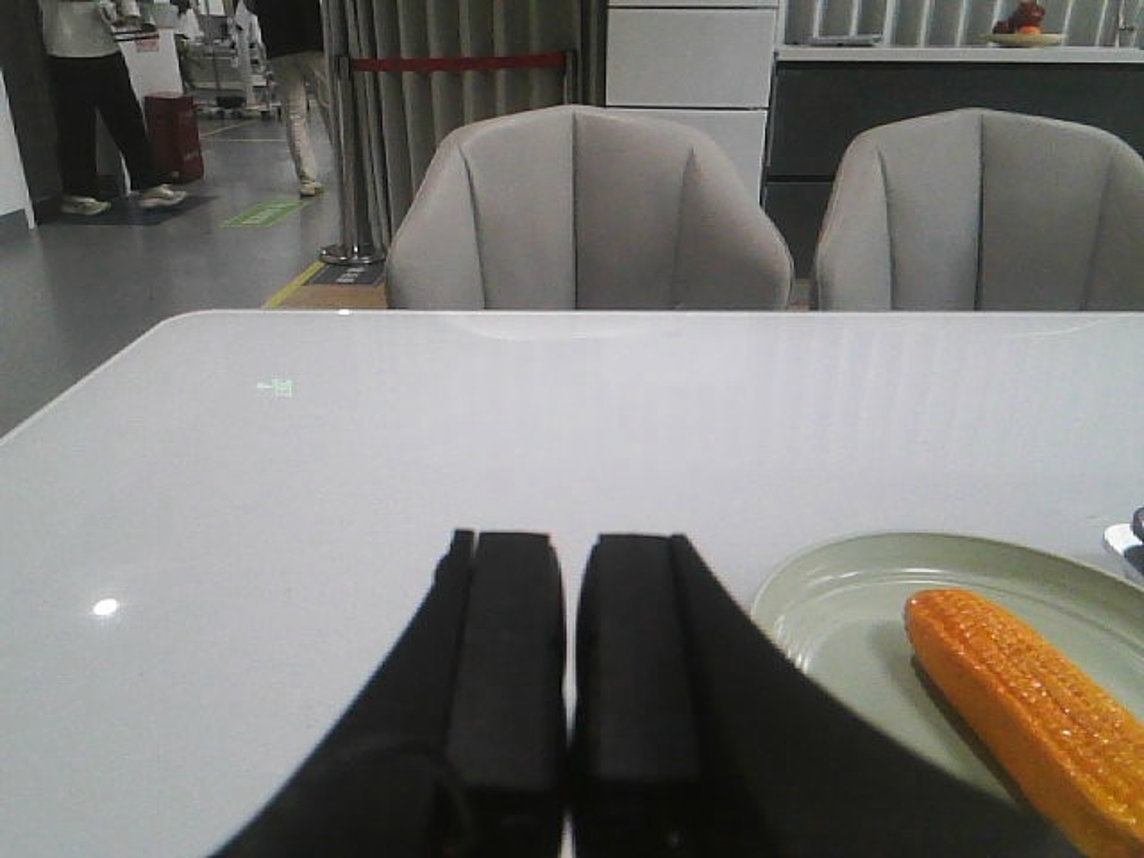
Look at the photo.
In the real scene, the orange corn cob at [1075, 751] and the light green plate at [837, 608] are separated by 125 millimetres, point to point.
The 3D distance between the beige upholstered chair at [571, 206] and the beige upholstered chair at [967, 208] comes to 521 millimetres.
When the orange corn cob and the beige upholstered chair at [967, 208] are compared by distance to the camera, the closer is the orange corn cob.
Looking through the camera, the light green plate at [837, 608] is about 401 millimetres away.
